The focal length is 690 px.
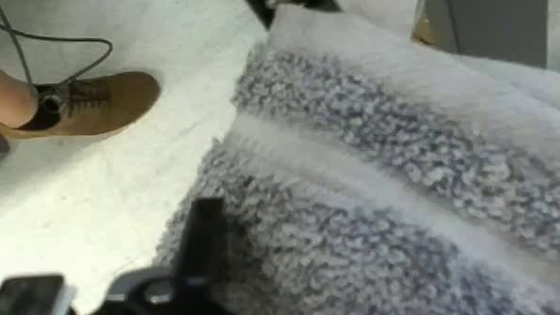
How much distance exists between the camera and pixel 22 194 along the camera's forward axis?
114.4 cm

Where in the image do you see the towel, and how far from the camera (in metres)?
[358,255], 0.142 metres

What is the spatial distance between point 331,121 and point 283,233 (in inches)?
1.12

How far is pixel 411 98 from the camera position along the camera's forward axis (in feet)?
0.501

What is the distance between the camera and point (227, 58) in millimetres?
1102

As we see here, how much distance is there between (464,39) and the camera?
0.530 m

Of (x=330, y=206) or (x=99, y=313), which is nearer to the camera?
(x=99, y=313)

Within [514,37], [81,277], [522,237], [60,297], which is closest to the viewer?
[60,297]

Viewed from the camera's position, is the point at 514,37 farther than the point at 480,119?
Yes

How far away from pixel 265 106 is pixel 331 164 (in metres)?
0.024

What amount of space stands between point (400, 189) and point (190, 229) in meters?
0.045

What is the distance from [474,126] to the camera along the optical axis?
14.7 cm

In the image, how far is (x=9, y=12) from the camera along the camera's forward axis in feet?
4.267

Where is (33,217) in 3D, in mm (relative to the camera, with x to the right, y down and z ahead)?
(-396, 97, 1121)

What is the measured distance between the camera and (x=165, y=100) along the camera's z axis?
111.2 centimetres

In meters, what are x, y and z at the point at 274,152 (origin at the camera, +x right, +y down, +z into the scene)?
(-0.001, -0.001, 0.161)

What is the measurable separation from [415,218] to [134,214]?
952 millimetres

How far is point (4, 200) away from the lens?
115.2 centimetres
